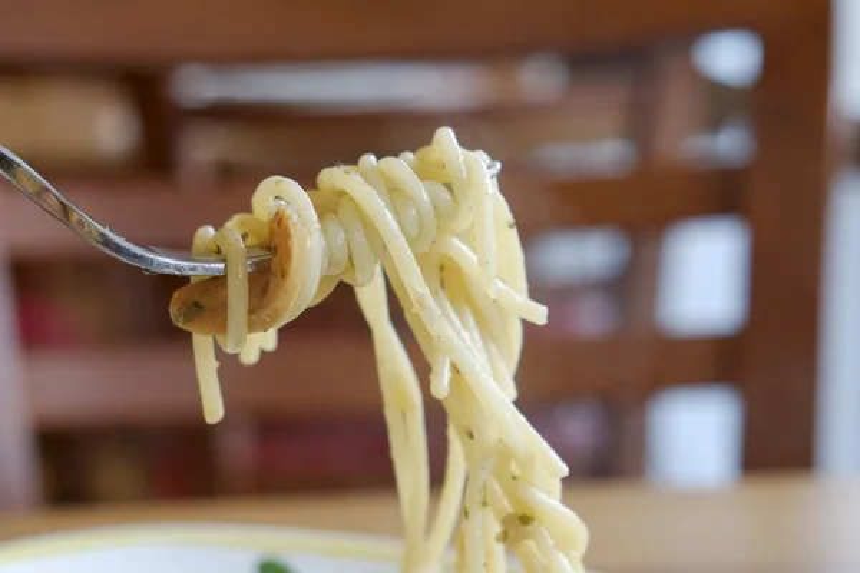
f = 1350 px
What is the depth separation between the spot at 427,231 and the wooden beam at 336,380, the farther of the two, in mm? No need to be exact. Answer in a sentence.
The additional distance from the camera to the wooden beam at 336,380, beyond the spot at 427,231, is 199 millimetres.
What's the as-the-crow-flies distance from the spot at 126,29 to the wooden beam at 336,380, in mm? No need to be exact. Answer in a sentence.
The 3D distance between the spot at 126,29 and the wooden beam at 336,380 comes to 207 millimetres.
Ranking the spot at 93,282 and the spot at 331,378 by distance from the camera, which comes out farther? Answer in a sentence.
Of the spot at 93,282 and the spot at 331,378, the one farther from the camera is the spot at 93,282.
Please verify whether the lens is less than 2000 millimetres from the spot at 126,29.
yes
